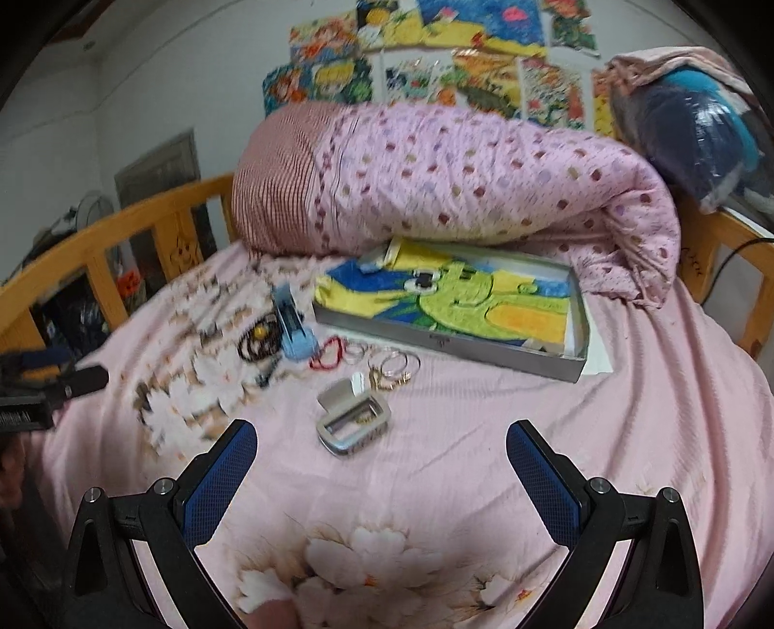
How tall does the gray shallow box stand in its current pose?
0.036 metres
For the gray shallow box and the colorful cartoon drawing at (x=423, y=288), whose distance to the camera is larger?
the colorful cartoon drawing
